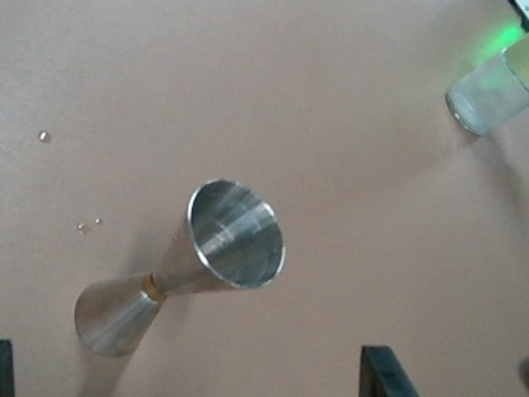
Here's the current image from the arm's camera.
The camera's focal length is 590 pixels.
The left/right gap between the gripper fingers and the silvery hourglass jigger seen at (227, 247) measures 12 millimeters right.
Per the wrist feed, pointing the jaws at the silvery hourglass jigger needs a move up.
